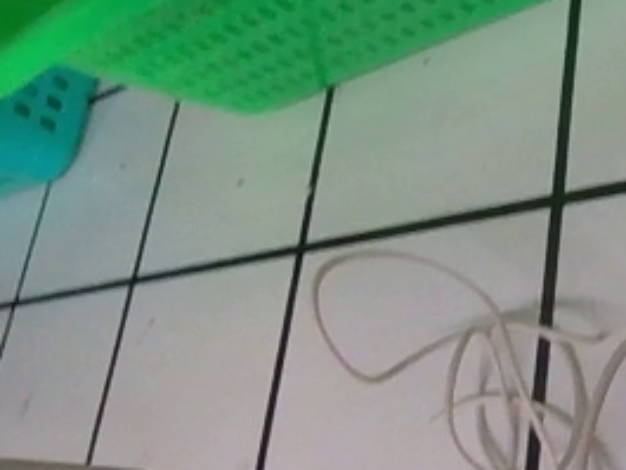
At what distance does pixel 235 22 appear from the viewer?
0.263 metres

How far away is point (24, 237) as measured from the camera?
0.474 metres

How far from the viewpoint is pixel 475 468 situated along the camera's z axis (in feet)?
0.722

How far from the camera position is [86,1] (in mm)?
235

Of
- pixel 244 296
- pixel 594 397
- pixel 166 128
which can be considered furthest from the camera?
pixel 166 128

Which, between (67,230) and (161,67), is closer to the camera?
(161,67)

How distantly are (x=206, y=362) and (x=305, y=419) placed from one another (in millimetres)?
59

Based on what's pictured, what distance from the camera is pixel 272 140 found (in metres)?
0.341

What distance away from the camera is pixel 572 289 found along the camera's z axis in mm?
218

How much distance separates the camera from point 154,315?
358 mm

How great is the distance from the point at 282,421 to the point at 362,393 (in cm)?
3.3

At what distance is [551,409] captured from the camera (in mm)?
211

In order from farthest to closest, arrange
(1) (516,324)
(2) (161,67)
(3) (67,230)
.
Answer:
(3) (67,230)
(2) (161,67)
(1) (516,324)

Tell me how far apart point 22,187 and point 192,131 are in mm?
131

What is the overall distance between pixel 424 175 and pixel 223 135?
0.117 m

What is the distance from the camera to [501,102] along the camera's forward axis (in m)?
0.259

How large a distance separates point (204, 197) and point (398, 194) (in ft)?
0.345

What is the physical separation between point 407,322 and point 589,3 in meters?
0.100

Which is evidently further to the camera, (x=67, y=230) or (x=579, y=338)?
(x=67, y=230)

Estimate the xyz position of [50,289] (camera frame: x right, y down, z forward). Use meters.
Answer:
(-0.112, 0.024, 0.431)

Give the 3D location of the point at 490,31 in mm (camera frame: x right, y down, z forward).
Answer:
(52, -60, 273)

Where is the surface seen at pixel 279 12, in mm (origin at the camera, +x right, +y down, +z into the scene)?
(-8, -60, 257)
